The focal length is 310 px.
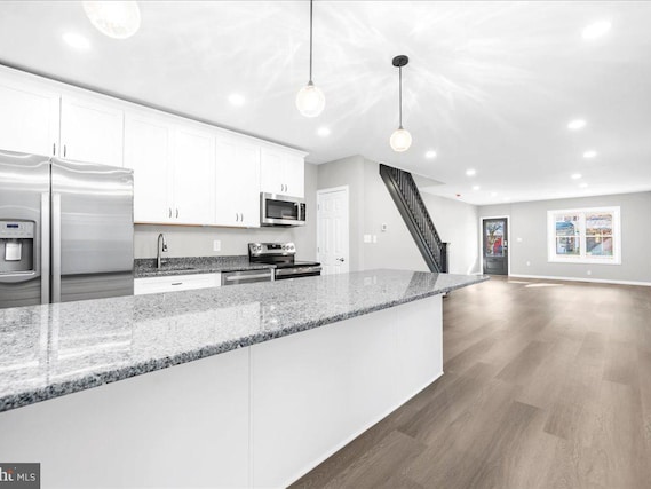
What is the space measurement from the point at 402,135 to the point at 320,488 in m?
2.21

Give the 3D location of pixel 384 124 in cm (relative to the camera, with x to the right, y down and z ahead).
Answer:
(70, -141, 362)

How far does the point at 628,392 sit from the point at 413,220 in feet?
13.5

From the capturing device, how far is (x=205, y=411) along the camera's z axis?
1.12 meters

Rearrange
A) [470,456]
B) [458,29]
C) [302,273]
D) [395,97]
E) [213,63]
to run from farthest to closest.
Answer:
[302,273]
[395,97]
[213,63]
[458,29]
[470,456]

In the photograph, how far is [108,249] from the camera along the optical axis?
2611 millimetres

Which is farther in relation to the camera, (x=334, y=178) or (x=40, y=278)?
(x=334, y=178)

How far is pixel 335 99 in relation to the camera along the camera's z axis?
2997 mm

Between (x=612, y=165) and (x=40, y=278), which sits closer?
(x=40, y=278)

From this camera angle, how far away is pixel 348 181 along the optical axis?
4935mm

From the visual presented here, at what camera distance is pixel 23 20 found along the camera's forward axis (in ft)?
6.47

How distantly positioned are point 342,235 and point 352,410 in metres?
3.39

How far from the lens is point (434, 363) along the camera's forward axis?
251 centimetres

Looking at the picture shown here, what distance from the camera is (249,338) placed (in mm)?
921

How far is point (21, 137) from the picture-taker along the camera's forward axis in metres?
2.50

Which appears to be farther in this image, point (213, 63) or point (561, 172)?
point (561, 172)

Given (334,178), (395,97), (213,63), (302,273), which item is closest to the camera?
(213,63)

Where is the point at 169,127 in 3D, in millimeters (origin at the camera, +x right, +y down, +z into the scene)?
(-1665, -1250, 3313)

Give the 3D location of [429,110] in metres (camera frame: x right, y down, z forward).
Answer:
(1.12, -1.43, 3.29)

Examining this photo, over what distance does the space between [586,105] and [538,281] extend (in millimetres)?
7471

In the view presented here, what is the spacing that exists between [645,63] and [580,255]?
8.65 metres

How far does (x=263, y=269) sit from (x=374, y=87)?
2.26 metres

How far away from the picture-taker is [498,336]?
3753 millimetres
